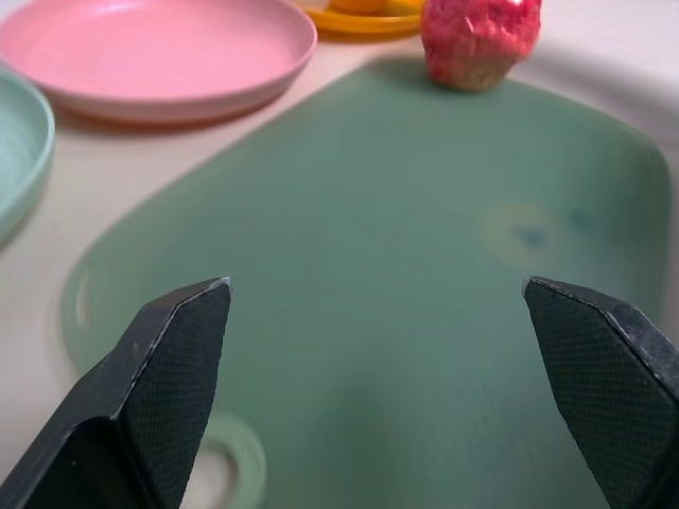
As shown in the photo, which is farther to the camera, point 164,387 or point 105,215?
point 105,215

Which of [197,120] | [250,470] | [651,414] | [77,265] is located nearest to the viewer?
[651,414]

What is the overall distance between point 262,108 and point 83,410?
0.230m

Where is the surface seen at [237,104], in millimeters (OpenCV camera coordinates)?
(-61, -90, 246)

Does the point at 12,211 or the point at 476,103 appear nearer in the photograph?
the point at 12,211

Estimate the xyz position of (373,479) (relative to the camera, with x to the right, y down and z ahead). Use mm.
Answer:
(10, 64, 118)

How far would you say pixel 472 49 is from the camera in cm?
25.9

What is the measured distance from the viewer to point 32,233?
174mm

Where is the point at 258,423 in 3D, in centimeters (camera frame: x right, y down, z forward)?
(-2.4, 5.0, 12.5)

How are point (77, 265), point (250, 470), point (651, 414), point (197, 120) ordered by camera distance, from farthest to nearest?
1. point (197, 120)
2. point (77, 265)
3. point (250, 470)
4. point (651, 414)

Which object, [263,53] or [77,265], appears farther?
[263,53]

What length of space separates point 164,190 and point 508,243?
16.1 centimetres

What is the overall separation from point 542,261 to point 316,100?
0.168 m

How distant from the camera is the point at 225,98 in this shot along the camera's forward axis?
237 mm

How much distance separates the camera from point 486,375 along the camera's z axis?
141mm

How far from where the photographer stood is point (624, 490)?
66mm

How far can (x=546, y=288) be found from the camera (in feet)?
0.298

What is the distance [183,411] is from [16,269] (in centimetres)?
13.5

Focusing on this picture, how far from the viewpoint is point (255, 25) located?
32.5 centimetres

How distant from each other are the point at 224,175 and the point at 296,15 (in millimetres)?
174

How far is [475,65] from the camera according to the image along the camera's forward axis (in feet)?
0.879

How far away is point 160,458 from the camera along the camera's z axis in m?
0.065

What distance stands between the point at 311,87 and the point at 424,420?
0.226m
